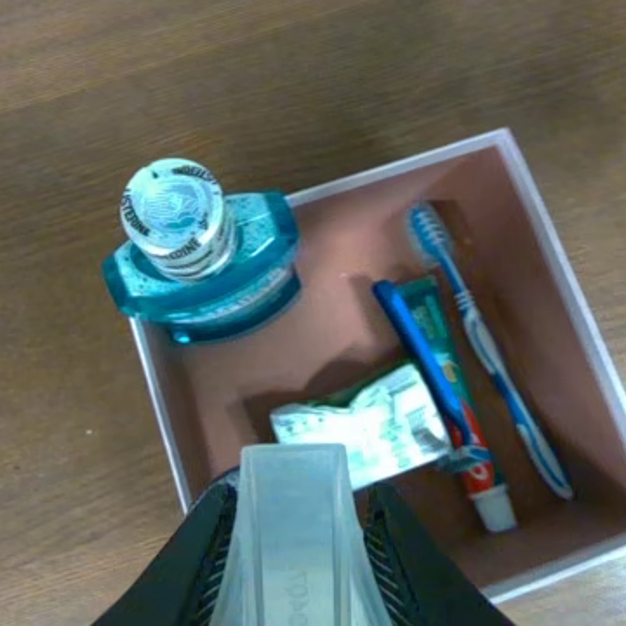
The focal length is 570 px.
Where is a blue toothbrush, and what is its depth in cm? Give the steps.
Pixel: (430, 233)
Endpoints: (415, 207), (560, 496)
Size in the image = sqrt((560 - 415)^2 + (496 - 207)^2) = 323 px
Actual size ≈ 18.2 cm
Distance = focal length * actual size / size in the image = 570 * 18.2 / 323 = 32.1 cm
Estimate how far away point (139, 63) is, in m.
0.373
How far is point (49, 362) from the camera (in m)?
0.339
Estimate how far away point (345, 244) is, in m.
0.348
